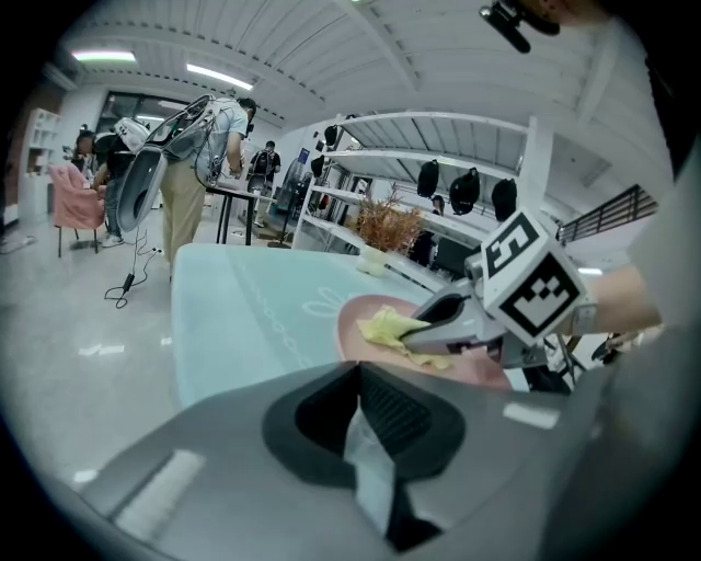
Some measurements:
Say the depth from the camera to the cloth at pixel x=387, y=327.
approx. 20.2 cm
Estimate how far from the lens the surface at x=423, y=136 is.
approx. 127.5 cm
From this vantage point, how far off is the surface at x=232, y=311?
approx. 16.2 cm
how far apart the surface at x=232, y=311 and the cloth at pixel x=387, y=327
approx. 18.6 cm
